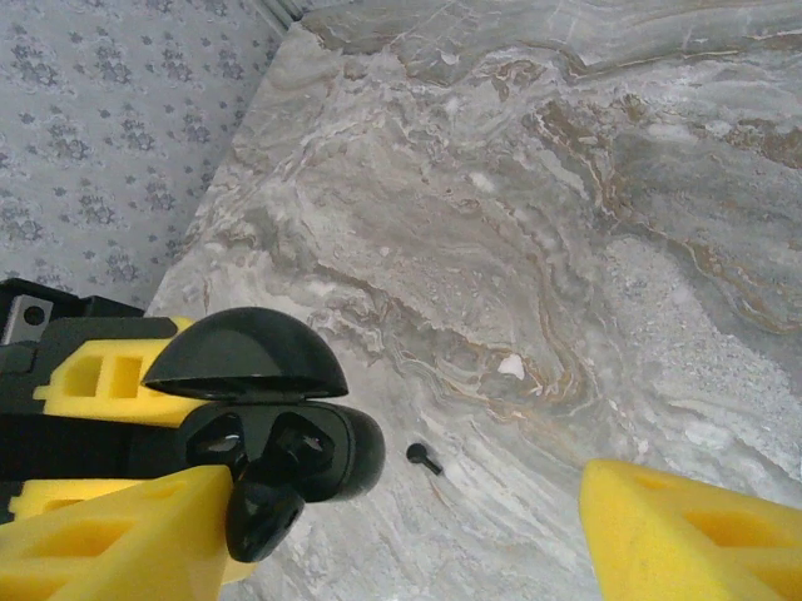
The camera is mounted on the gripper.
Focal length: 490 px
If you stood opposite the camera facing the lens, which side is the earbud located at (263, 501) on, right or left? Right.
If rows were numbered upward starting from the bottom edge, which of the lid or the earbud located at (263, 501) would be in a higher-numbered row? The lid.
